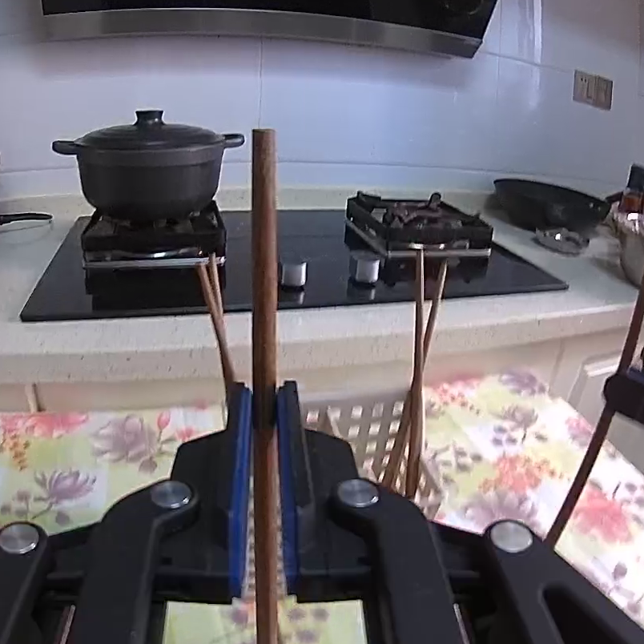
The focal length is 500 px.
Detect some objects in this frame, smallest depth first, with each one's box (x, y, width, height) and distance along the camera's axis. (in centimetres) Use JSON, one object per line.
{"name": "white plastic basket", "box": [301, 391, 143, 127], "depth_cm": 36.4}
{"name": "black cooking pot", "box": [52, 110, 193, 111], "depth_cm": 66.2}
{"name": "black gas stove", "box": [21, 193, 545, 129], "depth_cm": 68.9}
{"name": "black frying pan", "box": [494, 179, 125, 53], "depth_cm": 99.0}

